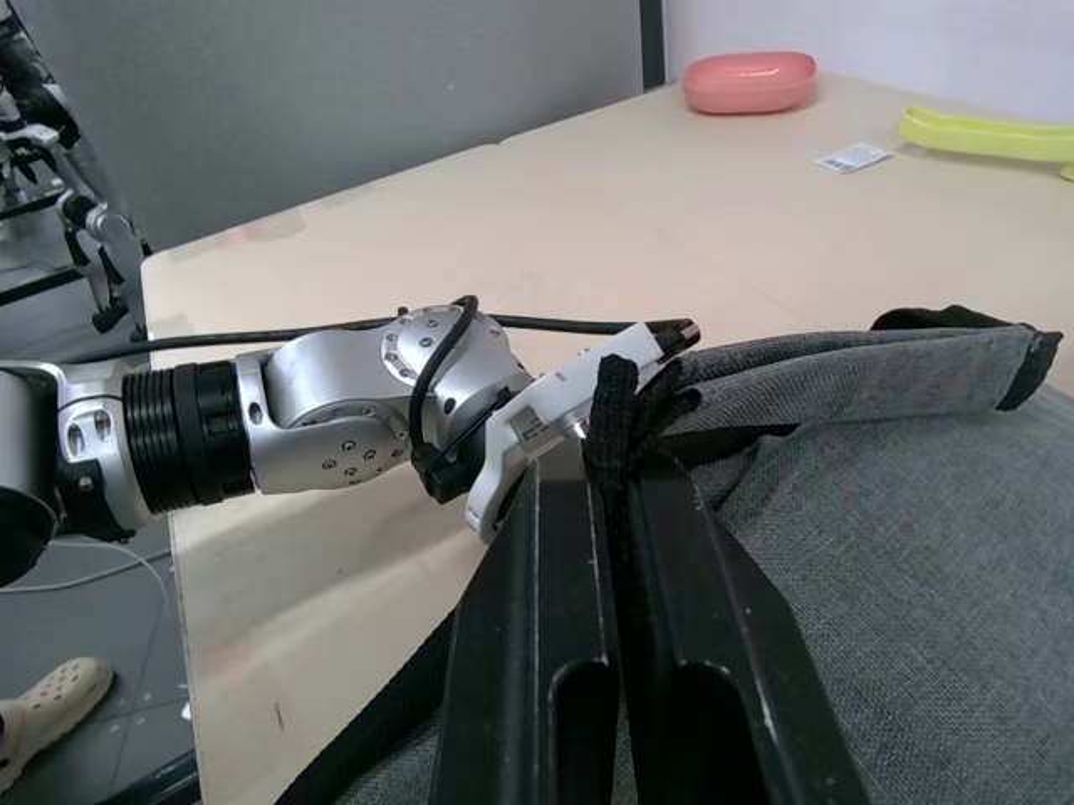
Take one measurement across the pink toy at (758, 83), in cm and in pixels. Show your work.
True size ≈ 13.8 cm
Endpoints: (683, 83), (813, 83)
Size in the image = 813 − 683 = 130 px
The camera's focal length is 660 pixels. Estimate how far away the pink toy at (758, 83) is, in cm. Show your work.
Distance = focal length × true size / size in the image = 660 × 13.8 / 130 = 70.1 cm
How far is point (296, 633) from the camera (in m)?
0.283
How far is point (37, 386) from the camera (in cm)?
23.2
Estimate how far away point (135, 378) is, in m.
0.248
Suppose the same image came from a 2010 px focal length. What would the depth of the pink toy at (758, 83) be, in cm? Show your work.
Distance = focal length × true size / size in the image = 2010 × 13.8 / 130 = 213.4 cm
